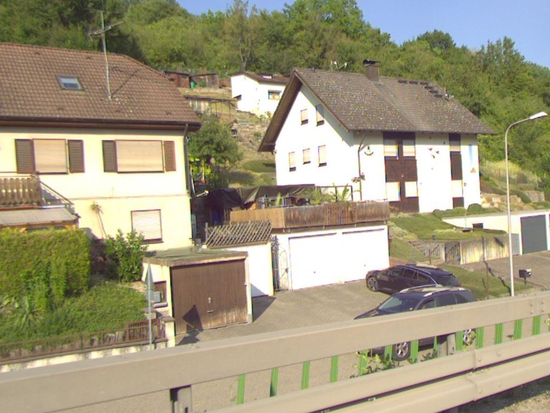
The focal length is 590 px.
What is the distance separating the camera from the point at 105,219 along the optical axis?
23760mm

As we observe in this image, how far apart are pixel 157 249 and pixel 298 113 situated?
2190cm

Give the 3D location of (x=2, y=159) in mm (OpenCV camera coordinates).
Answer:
(-9617, -1613, 22025)

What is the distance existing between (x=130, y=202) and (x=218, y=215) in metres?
9.96

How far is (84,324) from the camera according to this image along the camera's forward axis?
18.0m

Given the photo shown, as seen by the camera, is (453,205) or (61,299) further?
(453,205)

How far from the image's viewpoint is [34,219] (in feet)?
63.9

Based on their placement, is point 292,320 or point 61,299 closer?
point 61,299

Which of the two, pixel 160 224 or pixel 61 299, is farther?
pixel 160 224

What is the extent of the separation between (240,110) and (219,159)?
27102mm

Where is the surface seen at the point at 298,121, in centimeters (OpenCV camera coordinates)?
(184, -602, 4370)

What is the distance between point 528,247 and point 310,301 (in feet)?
54.0

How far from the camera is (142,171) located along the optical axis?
2447cm

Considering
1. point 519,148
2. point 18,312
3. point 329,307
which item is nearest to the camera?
point 18,312

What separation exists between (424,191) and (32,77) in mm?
26364

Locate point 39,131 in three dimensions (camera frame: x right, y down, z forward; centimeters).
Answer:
(-858, -263, 2266)

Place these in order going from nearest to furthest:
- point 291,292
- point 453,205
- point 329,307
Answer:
point 329,307 → point 291,292 → point 453,205

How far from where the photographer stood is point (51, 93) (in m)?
23.9

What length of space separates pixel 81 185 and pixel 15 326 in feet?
23.8

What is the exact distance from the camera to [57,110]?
22.9 metres

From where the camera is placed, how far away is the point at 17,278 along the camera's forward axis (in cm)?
1840

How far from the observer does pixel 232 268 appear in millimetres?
20863

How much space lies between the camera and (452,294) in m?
17.9
